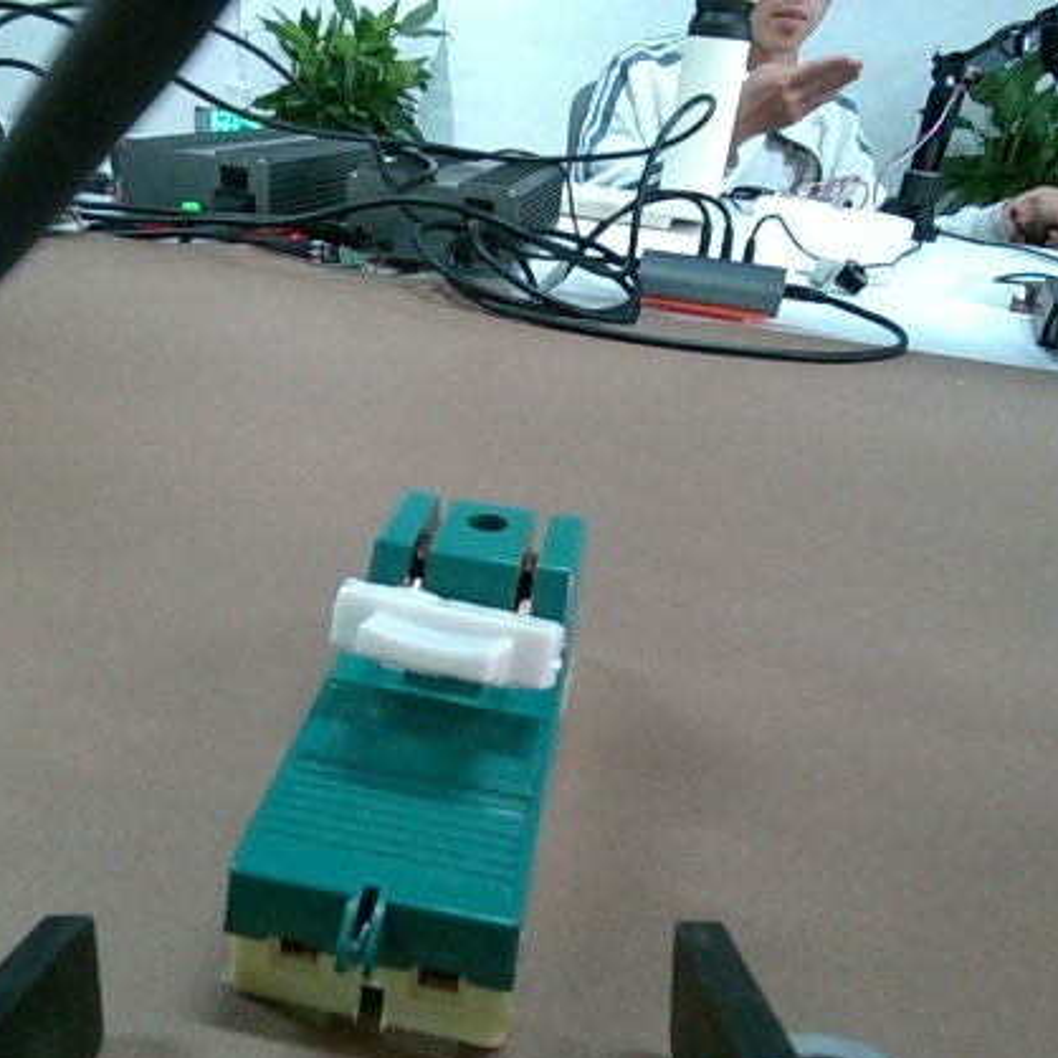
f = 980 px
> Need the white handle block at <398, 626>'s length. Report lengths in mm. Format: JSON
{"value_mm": 39}
